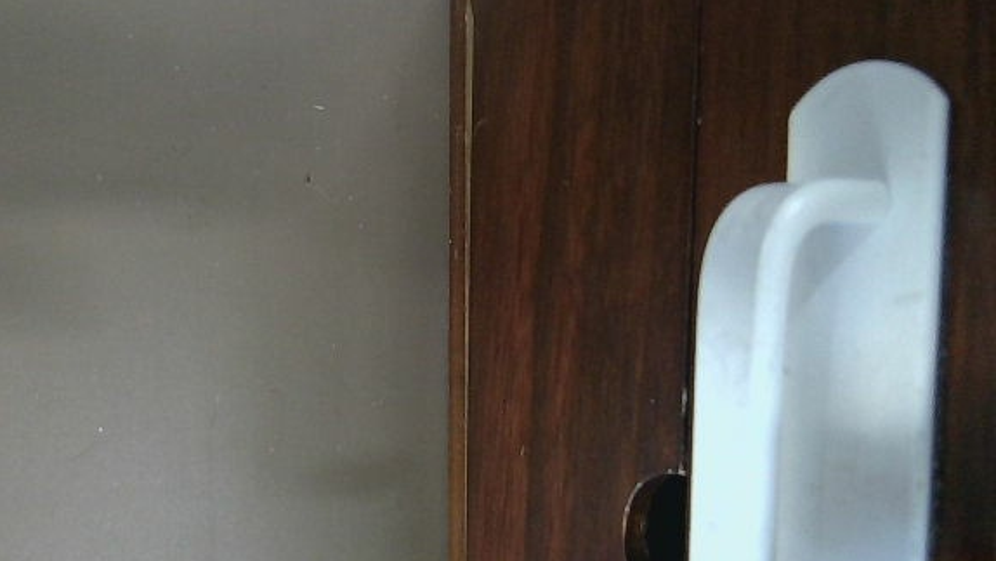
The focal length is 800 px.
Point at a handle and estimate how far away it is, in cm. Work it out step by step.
Location: (816, 325)
Endpoints: (695, 392), (932, 404)
Size in pixels = √((932 - 695)² + (404 - 392)²) = 237 px
Actual size ≈ 3.9 cm
Depth = focal length · actual size / size in pixels = 800 · 3.9 / 237 = 13.2 cm
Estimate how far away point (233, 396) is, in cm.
25.0
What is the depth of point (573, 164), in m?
0.220
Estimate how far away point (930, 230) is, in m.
0.132
